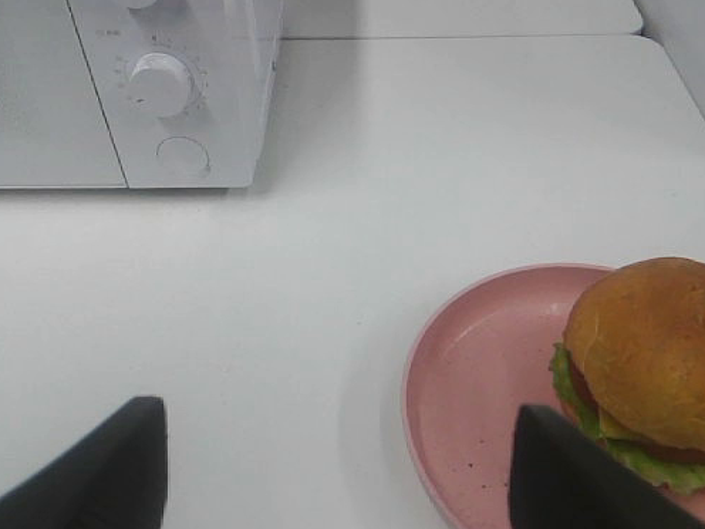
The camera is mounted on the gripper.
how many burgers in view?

There is one burger in view.

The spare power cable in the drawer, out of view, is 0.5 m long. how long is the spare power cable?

The spare power cable is 0.5 m long.

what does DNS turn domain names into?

IP addresses

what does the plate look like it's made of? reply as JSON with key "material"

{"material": "plastic"}

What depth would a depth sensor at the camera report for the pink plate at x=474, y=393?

Roughly 406 millimetres

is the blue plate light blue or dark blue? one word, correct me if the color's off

Pink

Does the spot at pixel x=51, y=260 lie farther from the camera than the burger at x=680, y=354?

Yes

